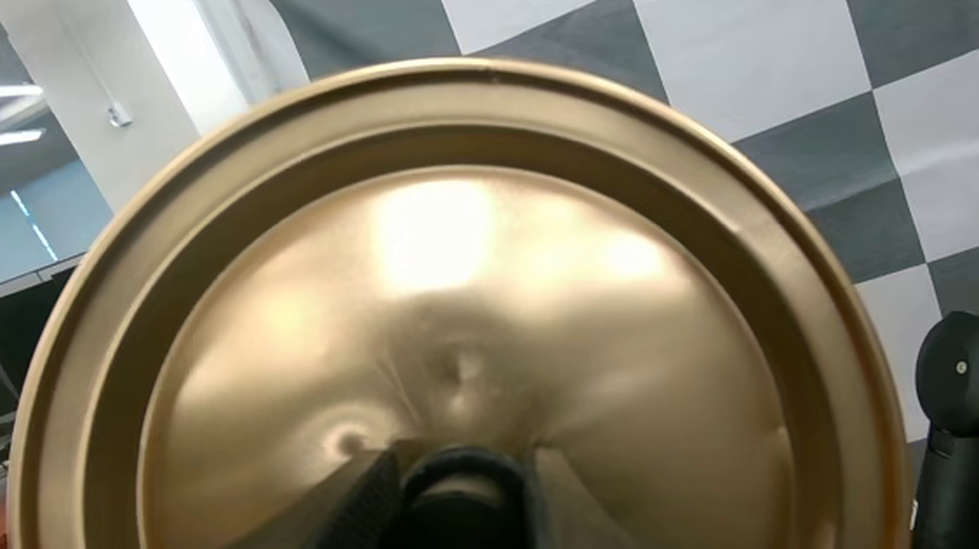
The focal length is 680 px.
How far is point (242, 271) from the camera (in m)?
0.15
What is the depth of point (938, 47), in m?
0.54
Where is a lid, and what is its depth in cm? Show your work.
Location: (440, 254)
Opposite edges: (51, 321), (894, 401)
Size in pixels = √((894 − 51)² + (401 − 321)²) = 847 px
Actual size ≈ 17.6 cm
Depth = focal length × actual size / size in pixels = 680 × 17.6 / 847 = 14.1 cm
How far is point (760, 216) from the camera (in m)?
0.14
